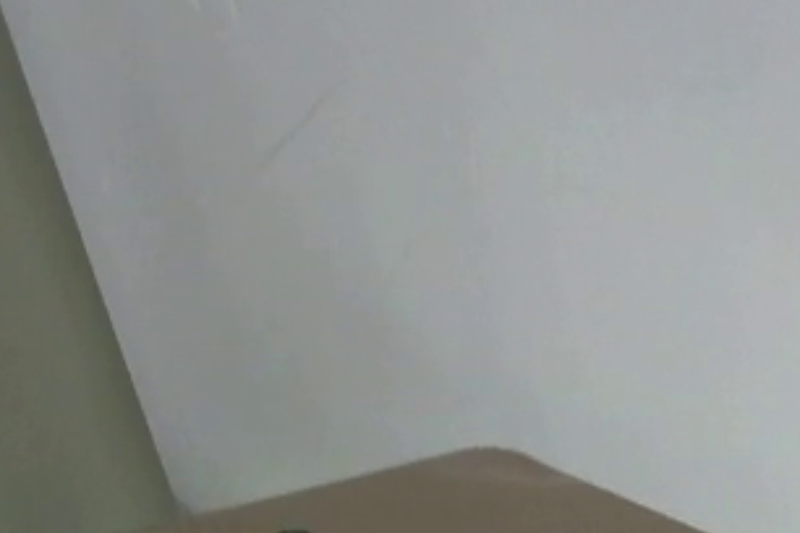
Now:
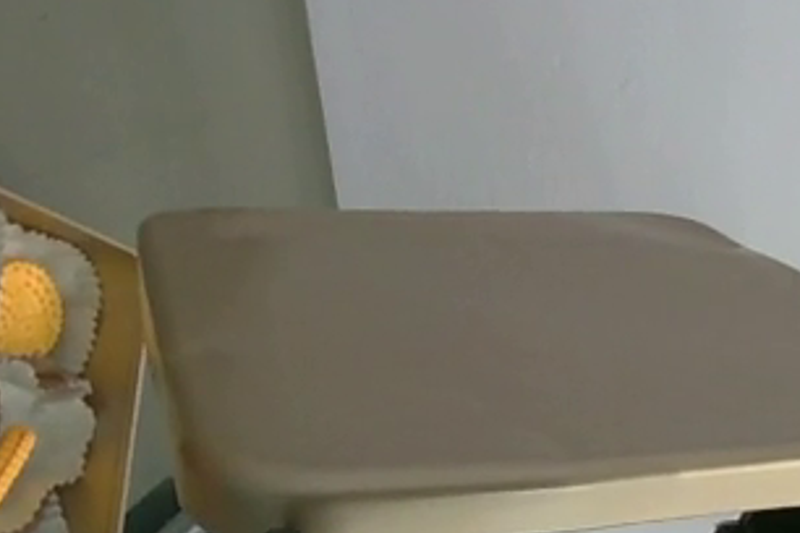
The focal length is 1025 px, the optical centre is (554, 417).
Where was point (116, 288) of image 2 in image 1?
out of view
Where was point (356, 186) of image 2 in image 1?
[156, 384]
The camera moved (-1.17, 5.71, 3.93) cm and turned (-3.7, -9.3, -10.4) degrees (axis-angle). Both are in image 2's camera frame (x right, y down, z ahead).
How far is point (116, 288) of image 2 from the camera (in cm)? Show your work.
In image 1: out of view, so can't triangulate
Depth ≈ 47.6 cm
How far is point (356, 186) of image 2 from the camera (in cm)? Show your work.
In image 1: (156, 384)
Lens distortion: small
Without the rotation = (156, 384) rotated by (3.7, 9.3, 10.4) degrees = (353, 267)
Parallax in y = 267 - 186 = 81 px
Pixels from centre = 267 - 417 = -150 px
Depth = (focal length * move down - pixels from centre * move ahead) / parallax = (1025 * 5.71 - (-150) * 3.93) / 81 = (5852.75 - (-589.5)) / 81 = 6442.25 / 81 = 79.5 cm
